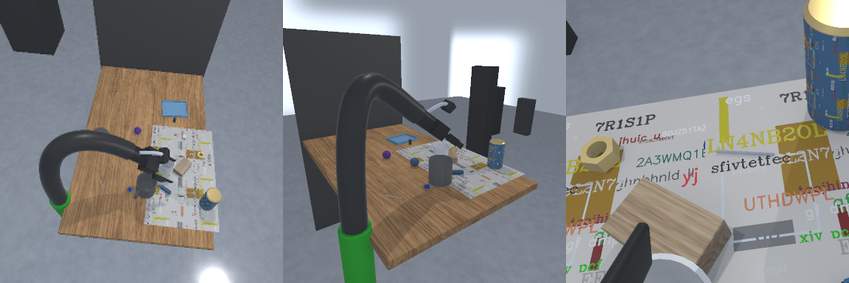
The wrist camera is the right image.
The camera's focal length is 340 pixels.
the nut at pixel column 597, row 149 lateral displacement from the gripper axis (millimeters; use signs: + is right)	-167
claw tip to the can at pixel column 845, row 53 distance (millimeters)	162
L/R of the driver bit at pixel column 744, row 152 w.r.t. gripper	left
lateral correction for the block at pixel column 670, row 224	left
